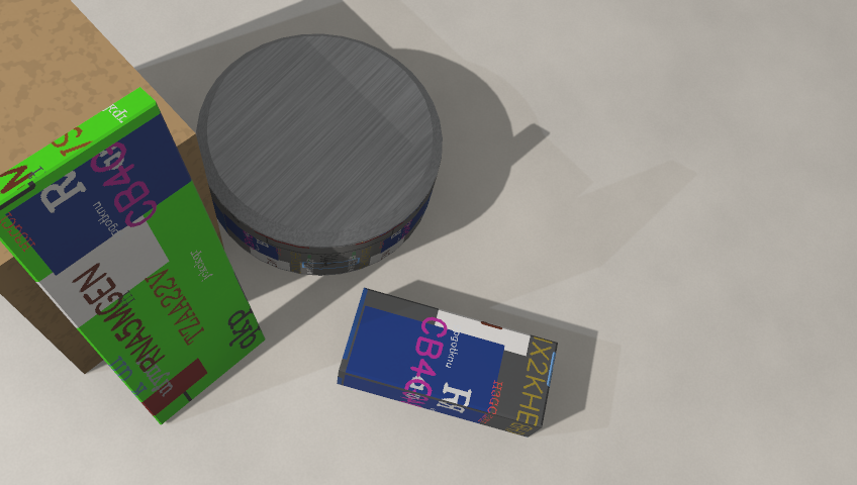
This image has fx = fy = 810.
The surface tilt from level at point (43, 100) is 0 degrees.
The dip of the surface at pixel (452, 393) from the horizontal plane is 1 degree.
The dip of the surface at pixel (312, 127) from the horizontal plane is 0 degrees.
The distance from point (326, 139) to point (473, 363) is 9.0cm.
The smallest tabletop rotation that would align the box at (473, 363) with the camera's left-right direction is 14 degrees.
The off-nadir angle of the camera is 24 degrees.
